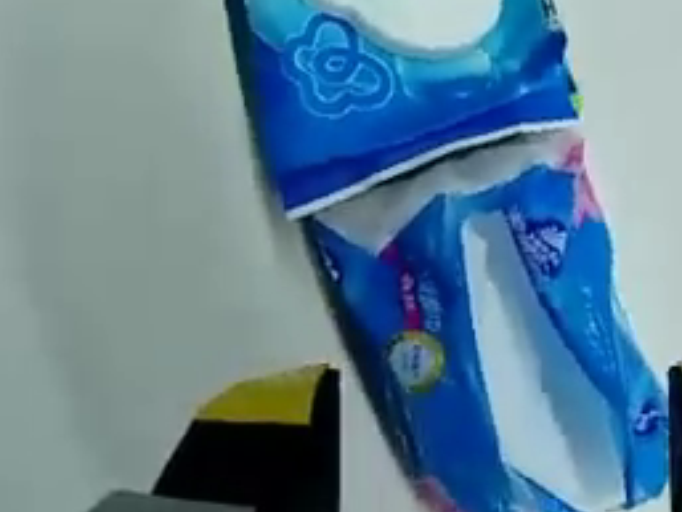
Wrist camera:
direct distance the surface at column 136, row 197–the surface at column 396, row 248 - 11.1 centimetres
camera range gap the surface at column 136, row 197 over the surface at column 431, row 367 - 5.7 centimetres
the surface at column 516, row 155 camera depth - 16.1 centimetres
3D dist the surface at column 242, row 221 to the surface at column 516, row 155 - 10.5 centimetres
